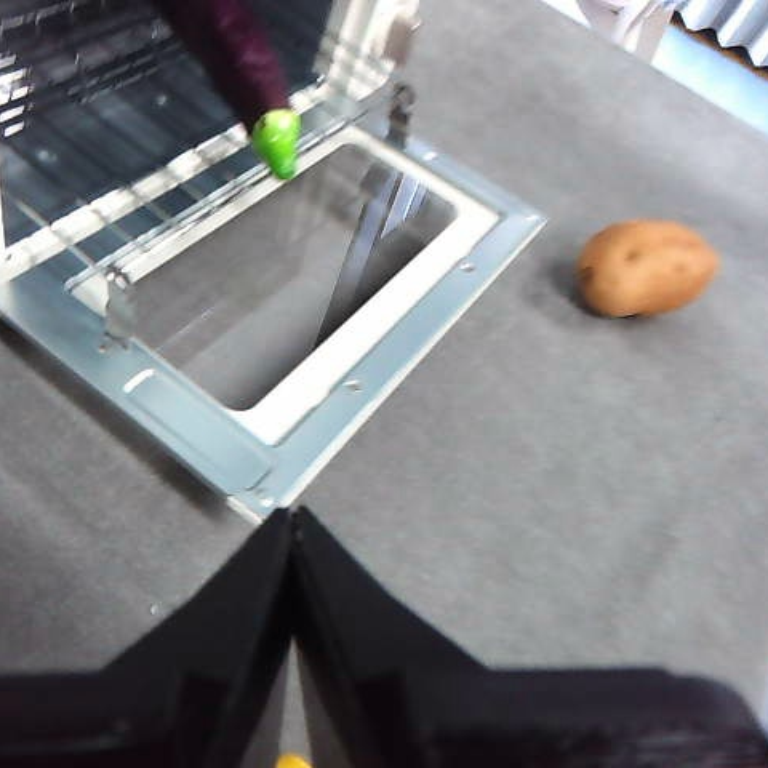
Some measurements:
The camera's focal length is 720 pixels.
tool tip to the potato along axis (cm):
34.4
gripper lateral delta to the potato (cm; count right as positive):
21.6
